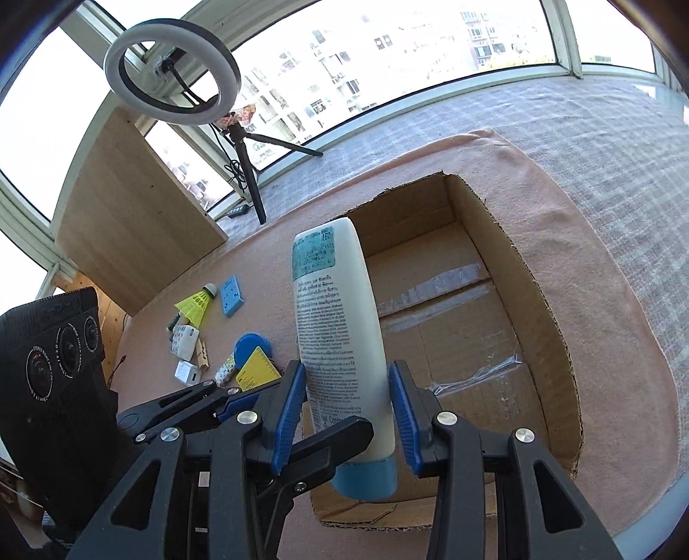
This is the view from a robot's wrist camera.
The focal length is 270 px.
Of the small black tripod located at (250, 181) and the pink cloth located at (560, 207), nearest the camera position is the pink cloth.
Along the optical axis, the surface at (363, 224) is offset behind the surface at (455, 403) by 8.3 centimetres.
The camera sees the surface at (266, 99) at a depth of 43.2 centimetres.
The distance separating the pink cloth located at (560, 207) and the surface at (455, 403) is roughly 22.8 centimetres.
